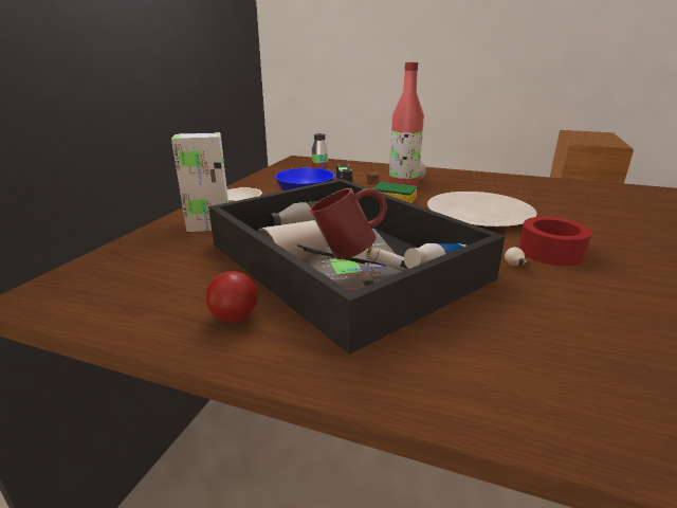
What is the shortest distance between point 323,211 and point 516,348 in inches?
11.86

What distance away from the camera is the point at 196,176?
2.649ft

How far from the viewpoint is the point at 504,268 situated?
27.99 inches

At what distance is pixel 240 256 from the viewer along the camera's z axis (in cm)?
70.4

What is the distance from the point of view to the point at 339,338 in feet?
1.700

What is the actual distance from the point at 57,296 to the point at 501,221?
80.8 cm

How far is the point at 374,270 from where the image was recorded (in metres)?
0.675

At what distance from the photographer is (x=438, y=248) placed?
2.035 feet

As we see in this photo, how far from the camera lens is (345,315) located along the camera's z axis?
0.493 metres

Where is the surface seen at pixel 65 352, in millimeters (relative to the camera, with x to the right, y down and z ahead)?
(-350, 127, 548)

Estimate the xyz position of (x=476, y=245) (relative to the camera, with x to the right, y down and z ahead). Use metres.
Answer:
(0.198, -0.013, 0.613)

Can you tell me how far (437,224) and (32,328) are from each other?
608mm

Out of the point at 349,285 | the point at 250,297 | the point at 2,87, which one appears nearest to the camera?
the point at 250,297

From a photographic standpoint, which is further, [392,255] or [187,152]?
[187,152]

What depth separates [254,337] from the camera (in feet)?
1.774

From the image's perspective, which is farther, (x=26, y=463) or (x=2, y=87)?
(x=26, y=463)

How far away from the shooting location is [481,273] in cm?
63.8

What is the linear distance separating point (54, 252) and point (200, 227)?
0.891 ft

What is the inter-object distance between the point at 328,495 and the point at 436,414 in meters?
0.825

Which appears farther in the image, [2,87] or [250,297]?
[2,87]

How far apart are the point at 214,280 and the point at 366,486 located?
0.846 m

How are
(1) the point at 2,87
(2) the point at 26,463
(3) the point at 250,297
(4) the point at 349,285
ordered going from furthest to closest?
1. (2) the point at 26,463
2. (1) the point at 2,87
3. (4) the point at 349,285
4. (3) the point at 250,297

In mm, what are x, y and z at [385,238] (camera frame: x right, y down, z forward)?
(90, -29, 815)
